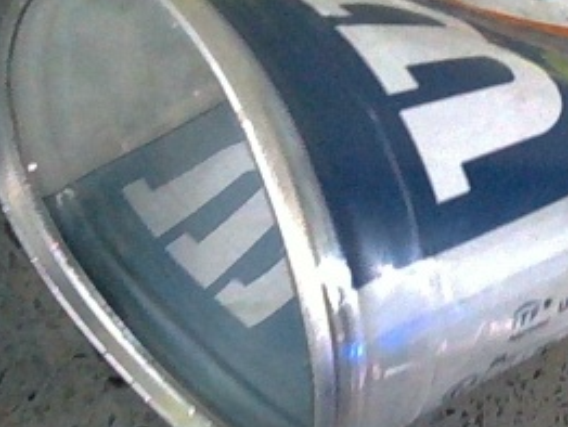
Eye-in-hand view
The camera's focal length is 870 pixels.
Operator: Distance to the spot at pixel [250, 291] exceeds distance to the spot at pixel [272, 16] by how much?
Robot: about 5.4 centimeters
Operator: Tell me how far into the scene the spot at pixel [111, 328] sits, measured from the camera.
Robot: about 14.4 centimeters
Operator: In terms of distance to the camera, which is greater: the spot at pixel [239, 421] or the spot at pixel [475, 317]?
Robot: the spot at pixel [239, 421]
Operator: Work out how far the spot at pixel [250, 291] is from the spot at pixel [475, 261].
Robot: about 6.1 centimeters
Operator: Calculate the distance from the spot at pixel [111, 328] to the spot at pixel [475, 317].
Robot: about 6.7 centimeters
Operator: Check if the spot at pixel [475, 261] is closer to camera than the spot at pixel [76, 419].
Robot: yes
Operator: I'm wondering how far the spot at pixel [239, 421] is from the spot at pixel [272, 16].
Robot: about 6.5 centimeters
